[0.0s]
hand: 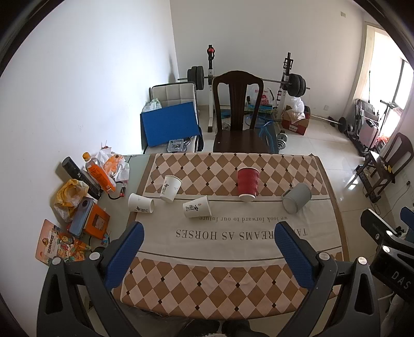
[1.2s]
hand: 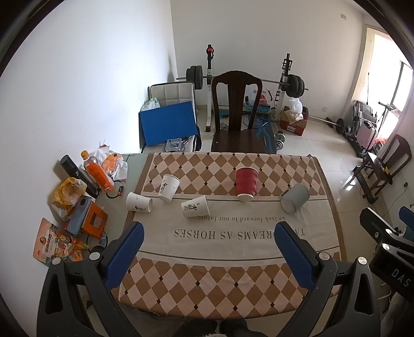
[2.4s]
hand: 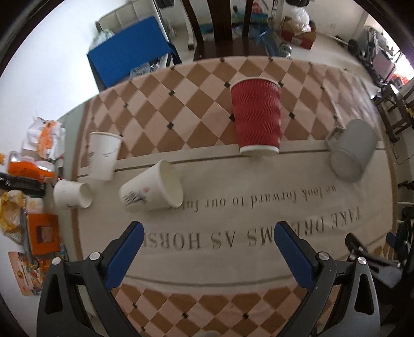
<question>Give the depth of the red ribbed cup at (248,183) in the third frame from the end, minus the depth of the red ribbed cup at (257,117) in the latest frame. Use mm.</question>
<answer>360 millimetres</answer>
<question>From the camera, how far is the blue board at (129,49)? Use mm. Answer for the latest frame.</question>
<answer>Approximately 599 millimetres</answer>
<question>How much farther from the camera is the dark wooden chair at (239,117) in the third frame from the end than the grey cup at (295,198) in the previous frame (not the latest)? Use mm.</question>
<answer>799 millimetres</answer>
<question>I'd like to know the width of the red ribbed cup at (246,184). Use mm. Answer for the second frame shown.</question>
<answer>Approximately 82 millimetres</answer>
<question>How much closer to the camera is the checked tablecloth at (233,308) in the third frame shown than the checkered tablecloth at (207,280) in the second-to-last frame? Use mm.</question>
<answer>204 millimetres</answer>
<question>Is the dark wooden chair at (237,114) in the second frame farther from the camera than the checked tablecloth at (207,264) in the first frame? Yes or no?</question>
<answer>Yes</answer>
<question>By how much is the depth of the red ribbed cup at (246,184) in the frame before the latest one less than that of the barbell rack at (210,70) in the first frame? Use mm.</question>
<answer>1090 millimetres</answer>
